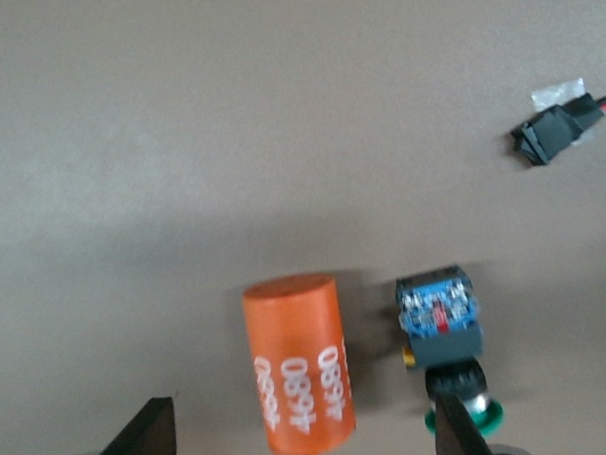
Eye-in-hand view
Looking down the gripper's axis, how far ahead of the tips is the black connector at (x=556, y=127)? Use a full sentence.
The black connector at (x=556, y=127) lies ahead of the gripper tips, along the gripper axis, by 4.6cm.
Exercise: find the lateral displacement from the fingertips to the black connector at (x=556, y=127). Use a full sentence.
Seen from the wrist camera, the black connector at (x=556, y=127) is offset from the fingertips by 11.1cm right.
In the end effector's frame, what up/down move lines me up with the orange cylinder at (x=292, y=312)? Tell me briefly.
Move the gripper 2.7cm up.
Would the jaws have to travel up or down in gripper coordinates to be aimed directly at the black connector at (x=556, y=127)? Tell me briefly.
You'd move up.
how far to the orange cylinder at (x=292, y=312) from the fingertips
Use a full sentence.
The distance separating the orange cylinder at (x=292, y=312) from the fingertips is 4.4cm.
